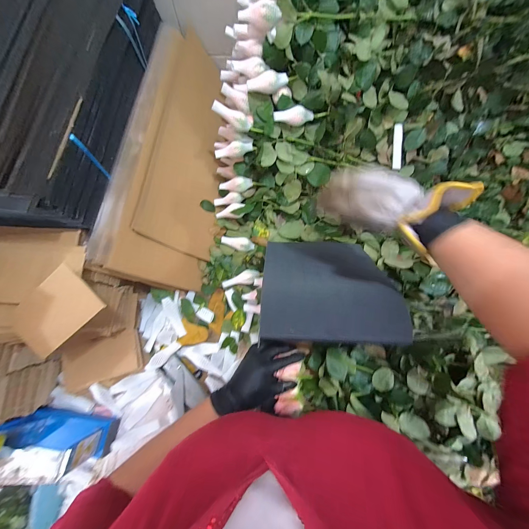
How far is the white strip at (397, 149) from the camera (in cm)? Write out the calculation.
Opposite edges: (398, 123), (396, 170)
Actual span ≈ 10.5 cm
Apparent span = √((398 − 396)² + (170 − 123)²) = 47 px
Focal length ≈ 230 px
Depth = focal length × actual span / apparent span = 230 × 10.5 / 47 = 51.4 cm
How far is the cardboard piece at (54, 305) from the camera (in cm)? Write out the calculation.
Opposite edges: (22, 341), (86, 283)
Actual span ≈ 12.6 cm
Apparent span = √((86 − 22)² + (341 − 283)²) = 86 px
Depth = focal length × actual span / apparent span = 230 × 12.6 / 86 = 33.7 cm
